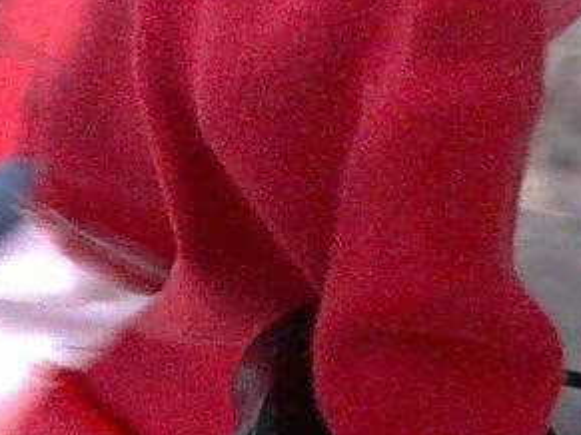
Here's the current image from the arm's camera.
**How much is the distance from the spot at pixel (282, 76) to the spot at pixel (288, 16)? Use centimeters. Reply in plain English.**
distance from the spot at pixel (282, 76) to the spot at pixel (288, 16) is roughly 0.5 cm

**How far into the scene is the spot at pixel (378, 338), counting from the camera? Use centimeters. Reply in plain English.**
In this image, the depth of the spot at pixel (378, 338) is roughly 5.8 cm.

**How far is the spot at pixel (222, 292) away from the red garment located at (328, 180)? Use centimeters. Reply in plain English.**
Measured in 3D, the distance from the spot at pixel (222, 292) to the red garment located at (328, 180) is 2.9 cm.

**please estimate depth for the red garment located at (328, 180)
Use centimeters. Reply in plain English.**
The range from the camera to the red garment located at (328, 180) is 6.8 cm.

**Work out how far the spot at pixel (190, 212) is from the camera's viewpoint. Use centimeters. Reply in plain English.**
From where the picture was taken, the spot at pixel (190, 212) is about 8.7 cm away.

